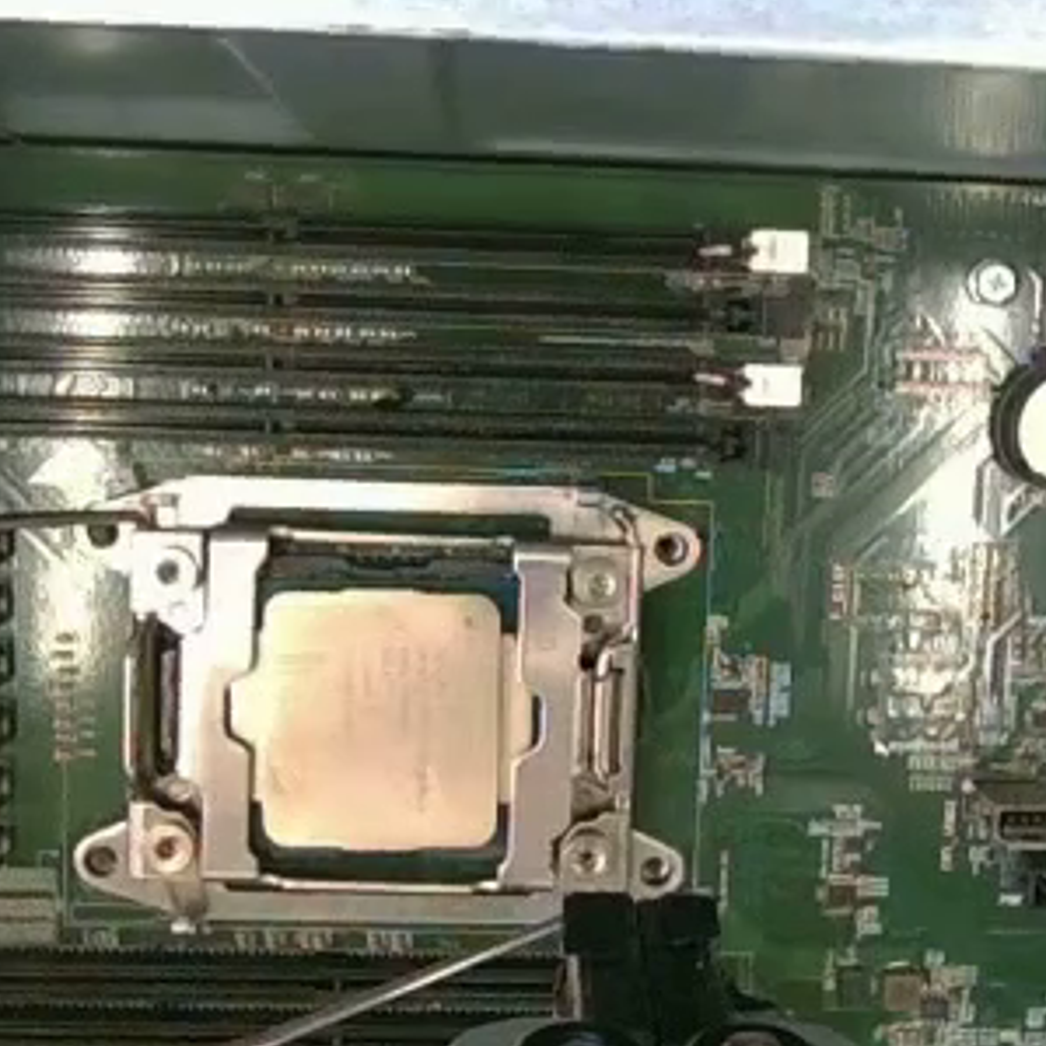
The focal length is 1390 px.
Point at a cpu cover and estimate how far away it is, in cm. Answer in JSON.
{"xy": [582, 690], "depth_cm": 22.9}
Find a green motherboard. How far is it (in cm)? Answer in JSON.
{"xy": [904, 718], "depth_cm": 23.9}
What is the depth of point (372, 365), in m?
0.227
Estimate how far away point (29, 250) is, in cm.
22.2
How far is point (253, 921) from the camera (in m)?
0.234
